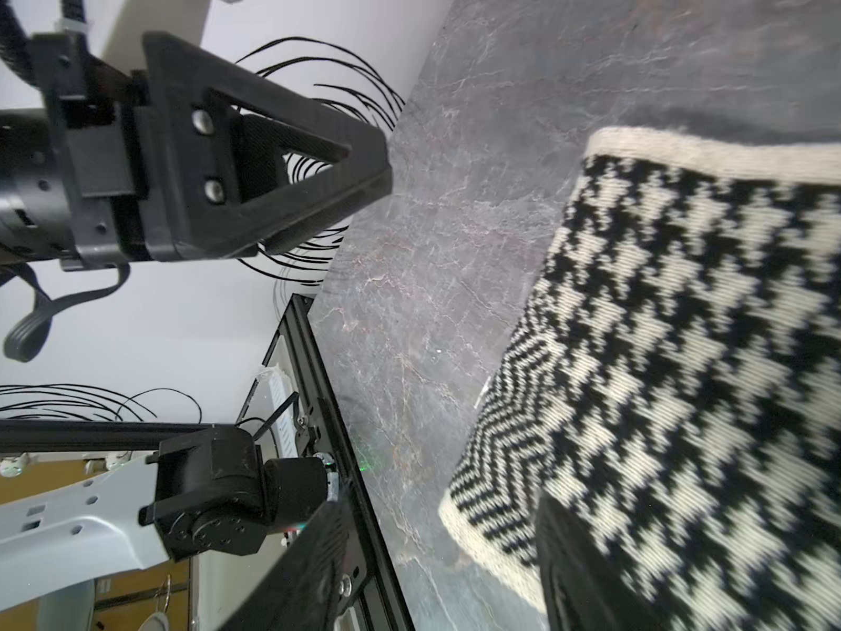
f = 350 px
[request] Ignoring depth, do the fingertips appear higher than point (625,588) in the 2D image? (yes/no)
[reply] Yes.
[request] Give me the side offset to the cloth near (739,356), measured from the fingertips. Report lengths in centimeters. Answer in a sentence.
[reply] The arm's lateral step to align the jaws with the cloth near (739,356) is 12.2 cm right.
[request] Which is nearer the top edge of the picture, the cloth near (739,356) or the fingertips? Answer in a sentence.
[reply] The cloth near (739,356) is closer to the top edge than the fingertips.
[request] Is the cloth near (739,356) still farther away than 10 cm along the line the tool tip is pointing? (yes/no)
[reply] No
